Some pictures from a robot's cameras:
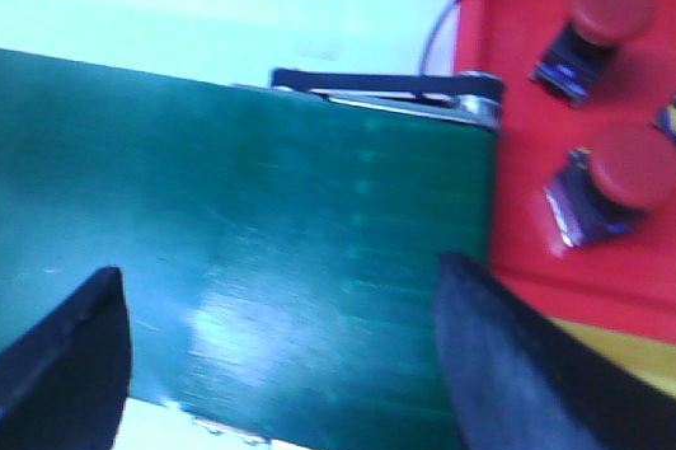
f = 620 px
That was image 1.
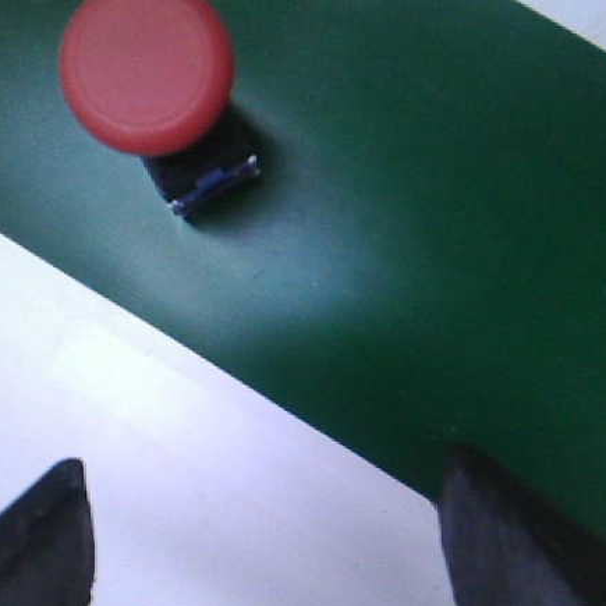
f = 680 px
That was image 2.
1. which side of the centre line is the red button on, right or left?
left
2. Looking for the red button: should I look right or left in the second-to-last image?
right
